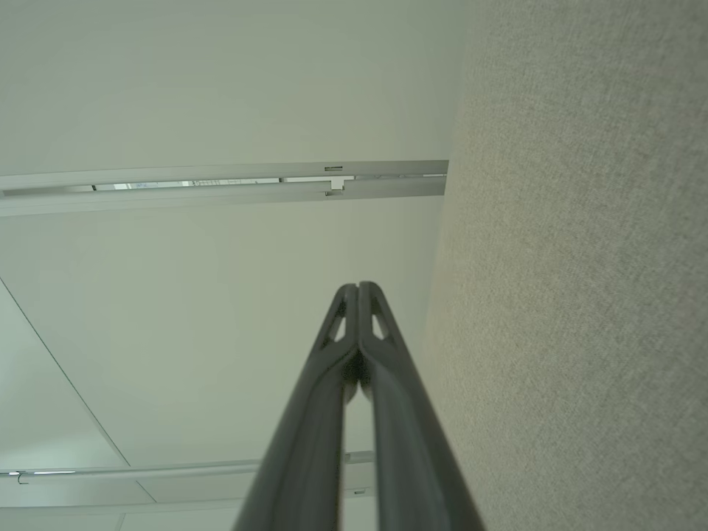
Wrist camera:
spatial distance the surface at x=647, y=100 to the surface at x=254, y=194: 65.7 cm
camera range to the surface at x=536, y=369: 22.5 cm
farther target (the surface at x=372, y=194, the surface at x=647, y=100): the surface at x=372, y=194
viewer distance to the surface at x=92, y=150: 64.7 cm
